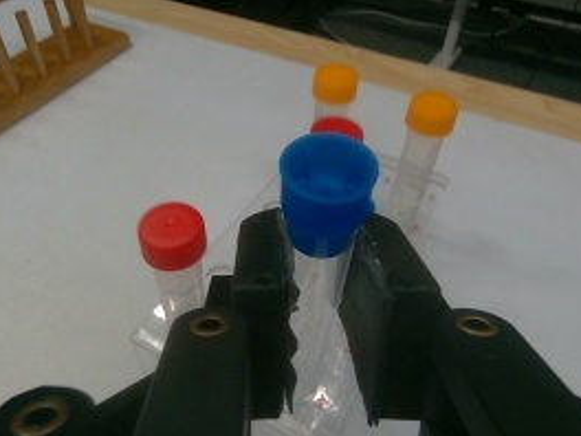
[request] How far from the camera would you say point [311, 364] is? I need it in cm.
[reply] 9.1 centimeters.
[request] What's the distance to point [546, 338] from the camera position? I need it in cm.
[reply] 26.9 centimeters.
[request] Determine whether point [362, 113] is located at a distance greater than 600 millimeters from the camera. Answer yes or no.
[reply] No.
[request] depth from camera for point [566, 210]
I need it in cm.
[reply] 34.1 centimeters.
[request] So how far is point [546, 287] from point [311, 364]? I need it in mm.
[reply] 253 millimeters.
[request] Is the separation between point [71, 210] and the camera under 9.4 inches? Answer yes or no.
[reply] No.
